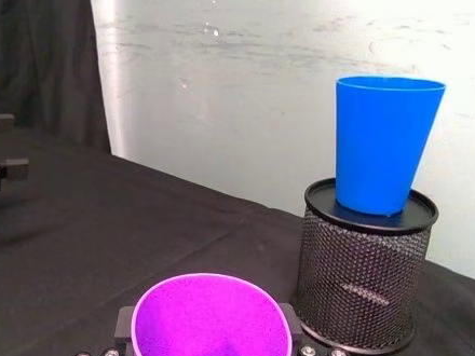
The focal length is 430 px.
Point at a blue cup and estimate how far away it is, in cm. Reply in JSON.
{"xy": [385, 113], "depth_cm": 24.4}
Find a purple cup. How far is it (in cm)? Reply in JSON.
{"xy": [211, 334], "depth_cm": 16.7}
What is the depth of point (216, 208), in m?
0.51
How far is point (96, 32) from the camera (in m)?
1.06
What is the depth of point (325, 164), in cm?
75.8
